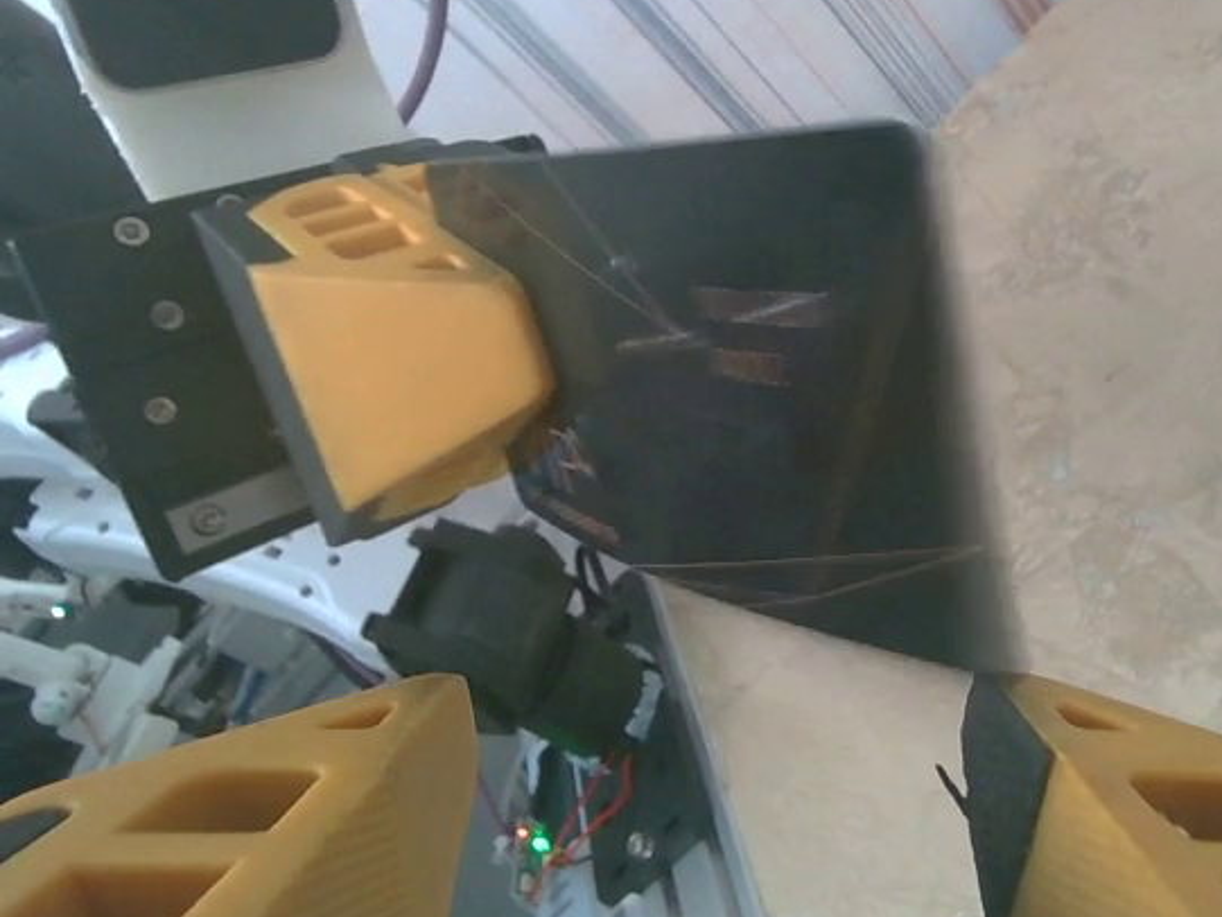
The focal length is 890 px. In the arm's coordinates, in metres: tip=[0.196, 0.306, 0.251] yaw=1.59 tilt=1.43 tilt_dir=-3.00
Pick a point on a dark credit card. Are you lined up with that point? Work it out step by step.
Dark credit card: at (746, 380)
Where the gripper would land if it went straight down: below the image
Offset right in the image ≈ 0.022 m
Offset up in the image ≈ 0.016 m
Image right, in the arm's axes = (cos(yaw), sin(yaw)) = (cos(1.59), sin(1.59)) = (-0.019, 1.000)
Image up, in the arm's axes = (-sin(yaw), cos(yaw)) = (-1.000, -0.019)
Move = offset right · image right + offset up · image up = 0.022 · (-0.019, 1.000) + 0.016 · (-1.000, -0.019) = (-0.016, 0.022) m
New position = tip + move = (0.196, 0.306) + (-0.016, 0.022) = (0.180, 0.328) m
Length of the move = √((-0.016)² + 0.022²) = 0.027 m
Lined up (within 0.02 m)? 0.027 ≥ 0.02, so no
